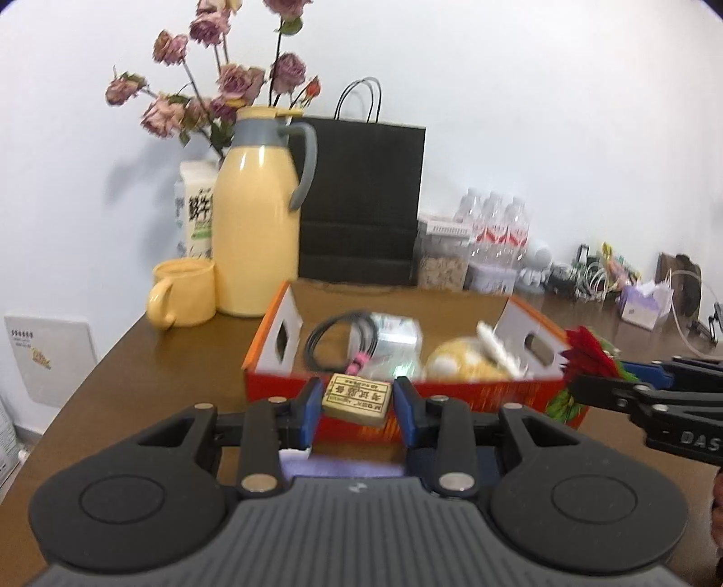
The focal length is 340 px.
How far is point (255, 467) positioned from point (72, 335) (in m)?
1.01

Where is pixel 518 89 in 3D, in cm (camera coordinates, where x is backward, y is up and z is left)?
(-66.0, 53.8, -40.2)

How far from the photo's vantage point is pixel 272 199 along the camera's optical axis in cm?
44.9

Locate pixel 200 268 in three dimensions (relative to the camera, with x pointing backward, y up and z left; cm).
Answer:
(-48.4, 5.1, 24.6)

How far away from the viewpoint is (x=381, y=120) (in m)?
0.66

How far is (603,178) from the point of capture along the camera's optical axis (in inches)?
30.31

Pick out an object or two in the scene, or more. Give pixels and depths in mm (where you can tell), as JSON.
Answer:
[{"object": "red cardboard box", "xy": [271, 357], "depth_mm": 300}, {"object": "purple pouch", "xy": [344, 468], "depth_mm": 215}, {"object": "yellow mug", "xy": [183, 293], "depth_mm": 423}, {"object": "yellow thermos jug", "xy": [258, 225], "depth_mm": 453}, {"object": "black cable", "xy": [335, 339]}, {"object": "black paper bag", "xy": [362, 203], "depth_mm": 611}]

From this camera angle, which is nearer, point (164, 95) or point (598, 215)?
point (164, 95)

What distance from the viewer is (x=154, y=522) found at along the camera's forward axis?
0.134ft

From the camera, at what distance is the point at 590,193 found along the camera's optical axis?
782 millimetres

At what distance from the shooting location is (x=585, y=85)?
66.2cm

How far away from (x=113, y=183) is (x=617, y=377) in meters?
0.92

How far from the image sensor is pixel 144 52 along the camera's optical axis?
0.50 metres

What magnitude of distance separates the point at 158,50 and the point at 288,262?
45.1 centimetres

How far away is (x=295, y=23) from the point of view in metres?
0.36

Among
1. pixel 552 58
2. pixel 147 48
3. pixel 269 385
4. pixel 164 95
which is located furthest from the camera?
pixel 552 58

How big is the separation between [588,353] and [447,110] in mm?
690

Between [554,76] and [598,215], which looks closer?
[554,76]
